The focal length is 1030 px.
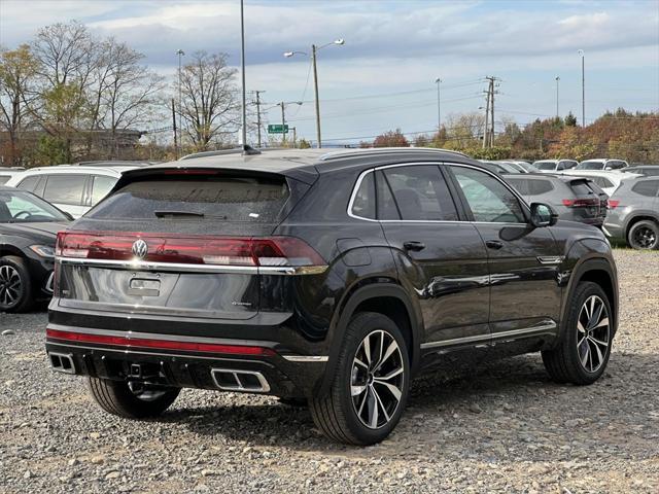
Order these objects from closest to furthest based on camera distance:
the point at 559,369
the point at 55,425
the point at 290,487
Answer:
1. the point at 290,487
2. the point at 55,425
3. the point at 559,369

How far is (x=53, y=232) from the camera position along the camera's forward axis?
12383mm

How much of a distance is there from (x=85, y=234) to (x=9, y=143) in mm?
65315

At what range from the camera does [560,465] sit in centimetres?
555

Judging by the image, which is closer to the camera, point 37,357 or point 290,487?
point 290,487

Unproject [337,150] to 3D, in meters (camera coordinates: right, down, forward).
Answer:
(0.05, -0.61, 6.50)

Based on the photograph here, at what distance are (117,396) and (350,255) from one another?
1.88 m

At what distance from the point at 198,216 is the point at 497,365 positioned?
385 cm

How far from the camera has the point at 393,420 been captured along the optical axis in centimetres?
604

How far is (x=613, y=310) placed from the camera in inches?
323

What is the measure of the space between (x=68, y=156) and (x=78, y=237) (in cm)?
6238

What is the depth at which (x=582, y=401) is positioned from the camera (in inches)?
285

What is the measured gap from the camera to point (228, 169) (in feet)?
18.9

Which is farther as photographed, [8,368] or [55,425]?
[8,368]

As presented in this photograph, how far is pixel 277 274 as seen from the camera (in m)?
5.36

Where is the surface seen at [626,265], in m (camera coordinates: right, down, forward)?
(5.22, 0.32, 18.08)

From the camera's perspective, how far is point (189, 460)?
5660 mm

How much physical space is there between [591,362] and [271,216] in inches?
137

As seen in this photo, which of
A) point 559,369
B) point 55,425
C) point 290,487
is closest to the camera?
point 290,487

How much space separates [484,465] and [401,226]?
1.50 m

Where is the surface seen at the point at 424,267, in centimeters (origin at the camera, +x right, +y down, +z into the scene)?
(58, 12, 625)

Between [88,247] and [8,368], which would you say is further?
[8,368]

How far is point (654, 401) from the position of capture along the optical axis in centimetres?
720
